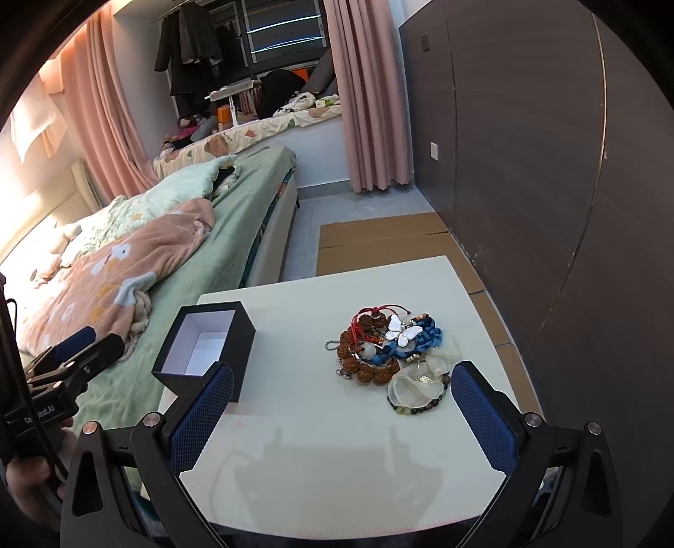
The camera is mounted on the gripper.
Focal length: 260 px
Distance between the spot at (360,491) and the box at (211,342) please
0.287 m
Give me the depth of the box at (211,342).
0.348 m
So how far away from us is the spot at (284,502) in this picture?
0.184 m
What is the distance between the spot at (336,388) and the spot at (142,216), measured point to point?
1.009 m
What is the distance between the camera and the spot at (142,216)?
0.774 m
